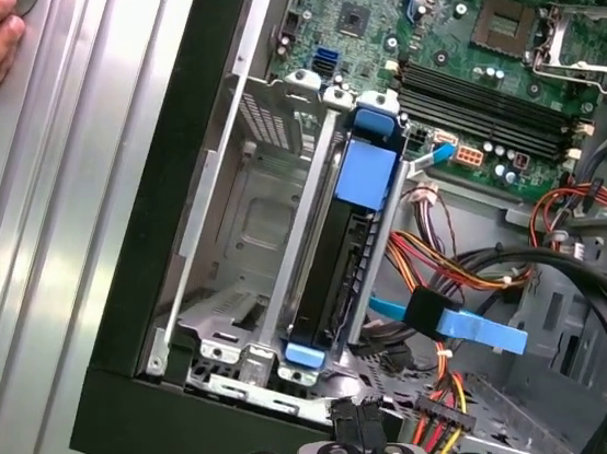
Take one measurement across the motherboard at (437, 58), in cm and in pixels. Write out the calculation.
Physical span ≈ 24.7 cm
Edges: (285, 18), (598, 101)
Span in pixels = √((598 − 285)² + (101 − 18)²) = 324 px
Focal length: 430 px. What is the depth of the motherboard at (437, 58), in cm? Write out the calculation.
Depth = focal length × physical span ÷ span in pixels = 430 × 24.7 ÷ 324 = 32.8 cm
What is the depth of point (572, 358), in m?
0.342
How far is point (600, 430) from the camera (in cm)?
21.2
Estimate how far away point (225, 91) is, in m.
0.173
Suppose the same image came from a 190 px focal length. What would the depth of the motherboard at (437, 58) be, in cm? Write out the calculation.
Depth = focal length × physical span ÷ span in pixels = 190 × 24.7 ÷ 324 = 14.5 cm
